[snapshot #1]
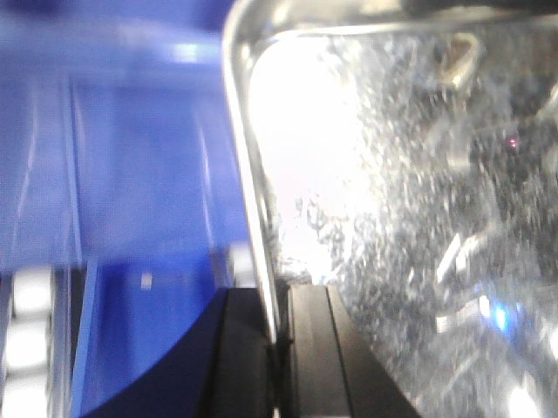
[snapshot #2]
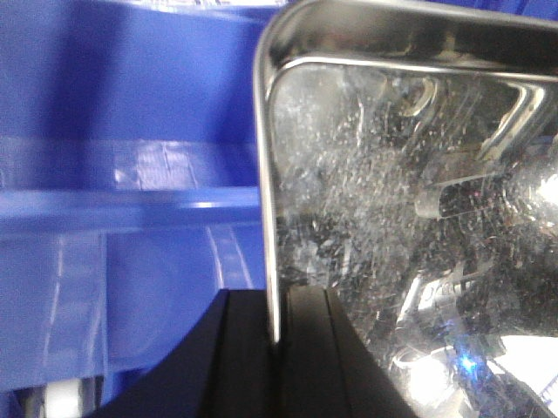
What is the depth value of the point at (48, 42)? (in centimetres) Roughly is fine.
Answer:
Roughly 40 cm.
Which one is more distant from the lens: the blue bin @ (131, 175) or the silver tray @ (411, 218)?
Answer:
The blue bin.
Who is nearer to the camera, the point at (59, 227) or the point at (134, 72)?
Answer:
The point at (59, 227).
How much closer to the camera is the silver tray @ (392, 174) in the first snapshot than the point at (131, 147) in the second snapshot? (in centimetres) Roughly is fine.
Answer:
34 cm.
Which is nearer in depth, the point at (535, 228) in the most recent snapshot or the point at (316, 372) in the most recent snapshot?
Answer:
The point at (316, 372) in the most recent snapshot.
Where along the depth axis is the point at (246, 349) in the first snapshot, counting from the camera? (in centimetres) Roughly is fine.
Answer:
Roughly 9 cm.
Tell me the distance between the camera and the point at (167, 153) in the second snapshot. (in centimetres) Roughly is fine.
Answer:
Roughly 52 cm.
